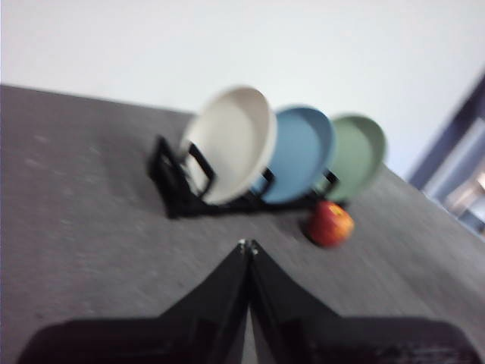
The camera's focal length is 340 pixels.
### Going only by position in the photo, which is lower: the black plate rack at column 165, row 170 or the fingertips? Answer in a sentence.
In the photo, the fingertips appear lower than the black plate rack at column 165, row 170.

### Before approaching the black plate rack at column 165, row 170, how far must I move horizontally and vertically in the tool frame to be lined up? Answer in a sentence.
The in-plane displacement from the gripper axis to the black plate rack at column 165, row 170 amounts to 13 centimetres to the left and 10 centimetres down.

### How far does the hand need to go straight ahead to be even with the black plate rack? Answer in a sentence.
The forward distance from the fingertips along the gripper's pointing direction to the black plate rack is 41 centimetres.

